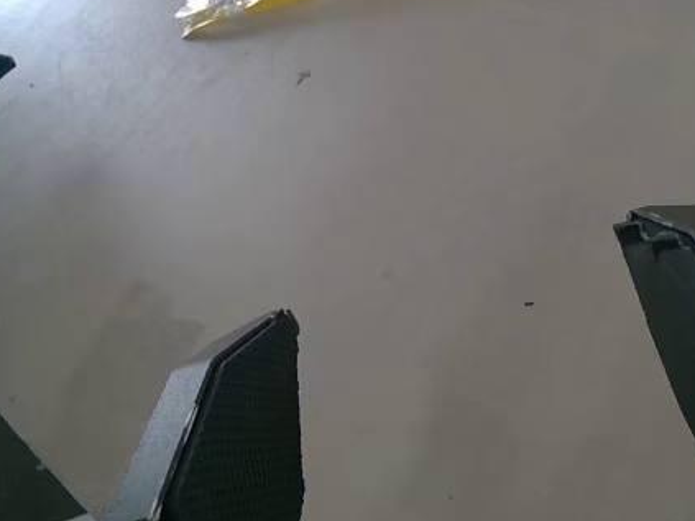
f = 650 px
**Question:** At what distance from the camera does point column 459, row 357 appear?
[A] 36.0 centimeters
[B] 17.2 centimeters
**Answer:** B

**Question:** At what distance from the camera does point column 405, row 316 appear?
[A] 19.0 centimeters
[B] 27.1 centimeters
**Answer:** A

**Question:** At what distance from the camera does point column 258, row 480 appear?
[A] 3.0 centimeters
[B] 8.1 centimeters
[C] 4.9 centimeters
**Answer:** B

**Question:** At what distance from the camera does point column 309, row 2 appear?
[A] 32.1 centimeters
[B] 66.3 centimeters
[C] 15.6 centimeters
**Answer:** A

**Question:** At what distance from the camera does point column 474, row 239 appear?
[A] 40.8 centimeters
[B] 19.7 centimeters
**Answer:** B

